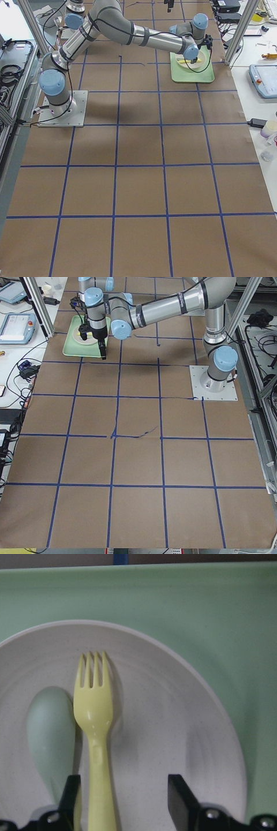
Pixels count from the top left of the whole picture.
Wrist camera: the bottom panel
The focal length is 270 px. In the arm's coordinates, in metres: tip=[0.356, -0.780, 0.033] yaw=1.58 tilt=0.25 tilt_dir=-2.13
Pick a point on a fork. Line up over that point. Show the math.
Fork: pixel (94, 728)
Where the gripper would land: (129, 778)
Offset right in the picture ≈ -0.020 m
Offset up in the picture ≈ 0.036 m
Picture right, in the arm's axes = (cos(yaw), sin(yaw)) = (cos(1.58), sin(1.58)) = (-0.009, 1.000)
Picture up, in the arm's axes = (-sin(yaw), cos(yaw)) = (-1.000, -0.009)
Move = offset right × picture right + offset up × picture up = -0.020 × (-0.009, 1.000) + 0.036 × (-1.000, -0.009) = (-0.036, -0.020) m
Goal = tip + move = (0.356, -0.780) + (-0.036, -0.020) = (0.320, -0.800) m
Length of the move = √((-0.036)² + (-0.020)²) = 0.041 m
Lined up before moving (within 0.02 m)? 0.041 ≥ 0.02, so no
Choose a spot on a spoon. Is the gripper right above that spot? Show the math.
Spoon: pixel (51, 739)
Where the gripper would land: (129, 778)
Offset right in the picture ≈ -0.050 m
Offset up in the picture ≈ 0.028 m
Picture right, in the arm's axes = (cos(yaw), sin(yaw)) = (cos(1.58), sin(1.58)) = (-0.009, 1.000)
Picture up, in the arm's axes = (-sin(yaw), cos(yaw)) = (-1.000, -0.009)
Move = offset right × picture right + offset up × picture up = -0.050 × (-0.009, 1.000) + 0.028 × (-1.000, -0.009) = (-0.028, -0.050) m
Goal = tip + move = (0.356, -0.780) + (-0.028, -0.050) = (0.328, -0.830) m
Length of the move = √((-0.028)² + (-0.050)²) = 0.057 m
Lined up (within 0.02 m)? 0.057 ≥ 0.02, so no
